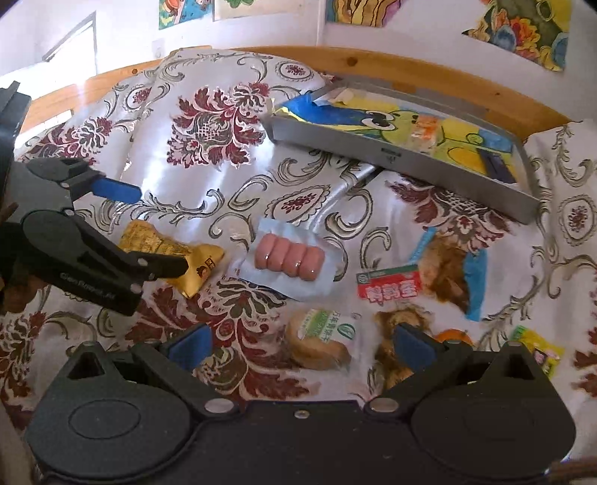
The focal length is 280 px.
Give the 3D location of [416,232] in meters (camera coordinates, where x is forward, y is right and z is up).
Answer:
(0.268, 0.120, 0.011)

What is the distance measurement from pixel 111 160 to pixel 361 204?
1.164 feet

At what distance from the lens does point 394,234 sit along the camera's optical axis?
26.7 cm

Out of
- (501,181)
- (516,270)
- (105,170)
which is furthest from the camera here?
(105,170)

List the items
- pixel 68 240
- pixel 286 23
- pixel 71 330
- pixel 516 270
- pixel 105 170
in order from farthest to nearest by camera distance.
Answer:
pixel 286 23 → pixel 105 170 → pixel 516 270 → pixel 71 330 → pixel 68 240

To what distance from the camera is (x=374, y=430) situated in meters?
0.046

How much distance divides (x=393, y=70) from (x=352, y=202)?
34.6 cm

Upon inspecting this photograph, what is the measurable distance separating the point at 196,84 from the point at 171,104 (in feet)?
0.219

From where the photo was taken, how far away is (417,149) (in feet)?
1.039

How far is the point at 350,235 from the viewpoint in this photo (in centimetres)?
27.3

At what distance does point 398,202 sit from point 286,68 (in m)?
0.327

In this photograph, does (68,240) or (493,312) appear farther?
(493,312)

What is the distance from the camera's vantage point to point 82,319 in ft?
0.673

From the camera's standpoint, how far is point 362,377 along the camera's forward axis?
0.185 m

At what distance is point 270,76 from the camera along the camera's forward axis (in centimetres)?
41.3

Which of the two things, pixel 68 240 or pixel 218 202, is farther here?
pixel 218 202

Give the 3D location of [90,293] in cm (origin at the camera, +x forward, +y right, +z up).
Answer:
(12.0, -11.3, -2.6)

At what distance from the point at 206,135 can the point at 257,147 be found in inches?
3.10

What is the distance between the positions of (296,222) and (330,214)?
0.038 metres

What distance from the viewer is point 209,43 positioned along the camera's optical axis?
1.995 ft

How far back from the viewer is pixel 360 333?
0.724 feet

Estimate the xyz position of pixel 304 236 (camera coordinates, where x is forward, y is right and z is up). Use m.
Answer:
(0.265, 0.005, 0.006)

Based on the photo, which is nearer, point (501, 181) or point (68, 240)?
point (68, 240)
